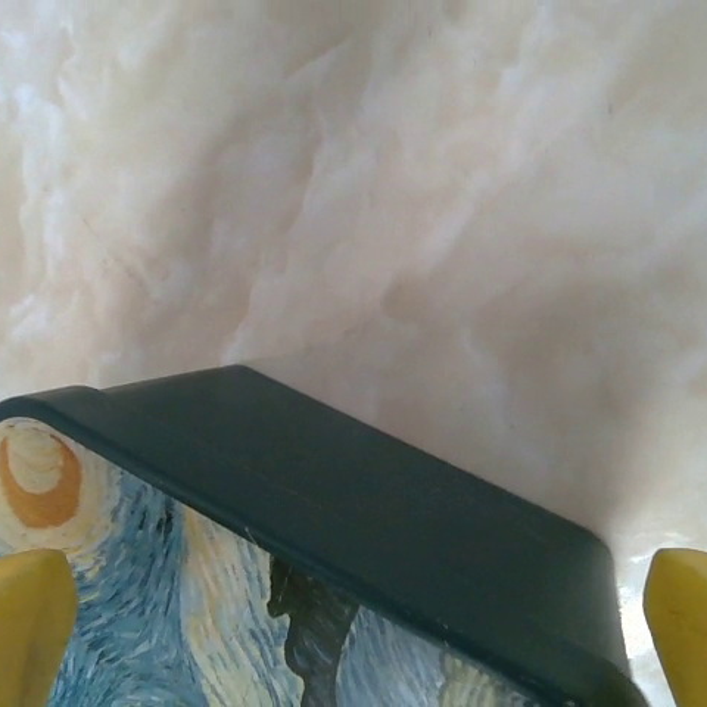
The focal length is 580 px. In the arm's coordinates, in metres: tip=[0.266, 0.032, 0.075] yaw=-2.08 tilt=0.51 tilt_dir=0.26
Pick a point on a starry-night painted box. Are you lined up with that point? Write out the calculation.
Starry-night painted box: pixel (270, 553)
Going straight down, the gripper lands at: (377, 558)
Offset right in the picture ≈ -0.011 m
Offset up in the picture ≈ 0.006 m
Picture right, in the arm's axes = (cos(yaw), sin(yaw)) = (cos(-2.08), sin(-2.08)) = (-0.487, -0.873)
Picture up, in the arm's axes = (-sin(yaw), cos(yaw)) = (0.873, -0.487)
Move = offset right × picture right + offset up × picture up = -0.011 × (-0.487, -0.873) + 0.006 × (0.873, -0.487) = (0.011, 0.007) m
Target = tip + move = (0.266, 0.032) + (0.011, 0.007) = (0.277, 0.039) m
Length of the move = √(0.011² + 0.007²) = 0.013 m
Lined up (within 0.02 m)? 0.013 < 0.02, so yes
